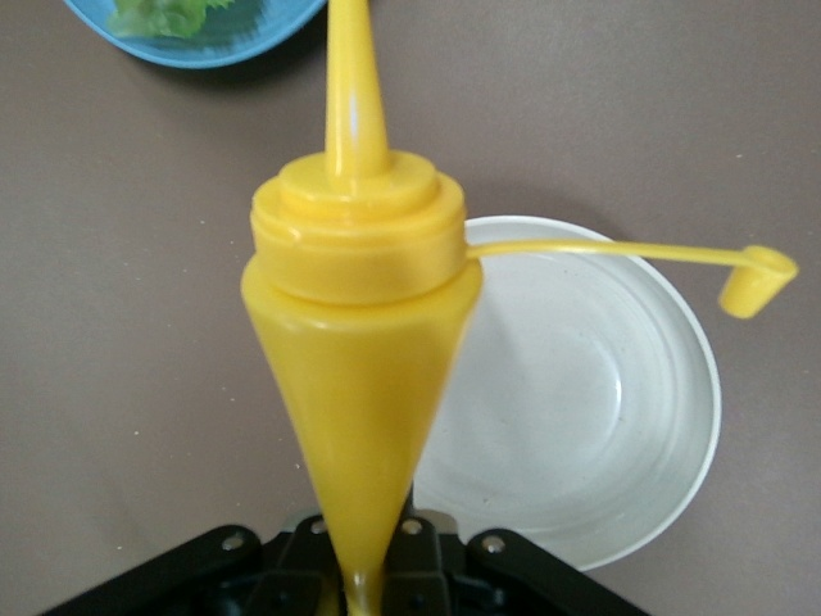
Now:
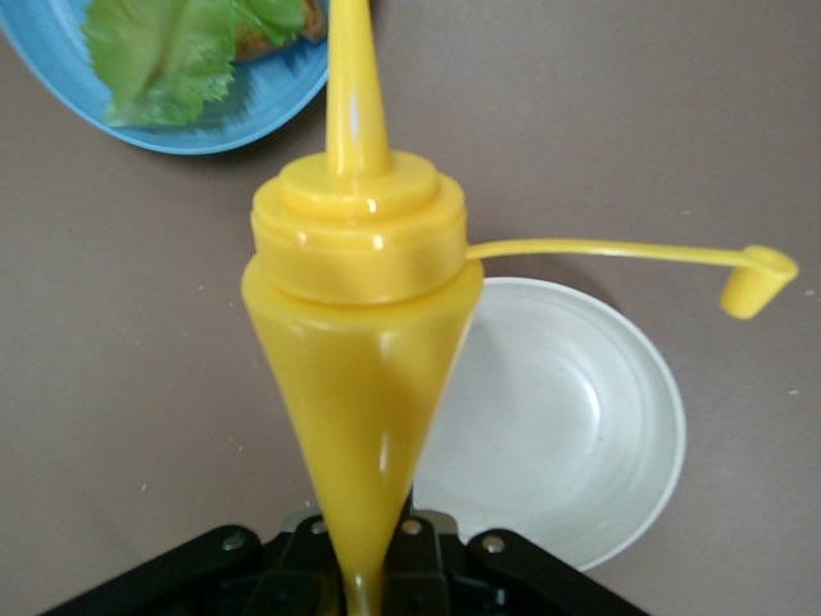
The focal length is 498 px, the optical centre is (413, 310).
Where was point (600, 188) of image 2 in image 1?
[638, 124]
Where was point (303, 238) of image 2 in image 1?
moved
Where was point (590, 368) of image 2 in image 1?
[614, 335]
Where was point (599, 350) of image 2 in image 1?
[626, 314]
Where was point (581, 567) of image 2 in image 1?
[590, 565]
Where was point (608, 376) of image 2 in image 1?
[635, 345]
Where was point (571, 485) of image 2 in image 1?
[585, 471]
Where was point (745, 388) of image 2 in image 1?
[801, 373]
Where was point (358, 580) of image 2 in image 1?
moved
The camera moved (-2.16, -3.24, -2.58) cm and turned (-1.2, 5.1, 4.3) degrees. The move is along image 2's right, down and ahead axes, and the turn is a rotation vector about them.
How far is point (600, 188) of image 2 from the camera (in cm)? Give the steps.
Same point in image 1: (638, 124)
Lens distortion: small
Without the rotation = (638, 124) rotated by (1.2, -5.1, -4.3) degrees = (574, 104)
Parallax in y = 104 - 188 = -84 px
Pixels from centre = 104 - 310 = -206 px
Depth = (focal length × move down - pixels from centre × move ahead) / parallax = (498 × (-3.24) - (-206) × (-2.58)) / (-84) = (-1613.52 - 531.48) / (-84) = -2145 / (-84) = 25.5 cm
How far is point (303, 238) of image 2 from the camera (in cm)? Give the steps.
Same point in image 1: it moved, so can't triangulate
Depth by eye ≈ 8.5 cm
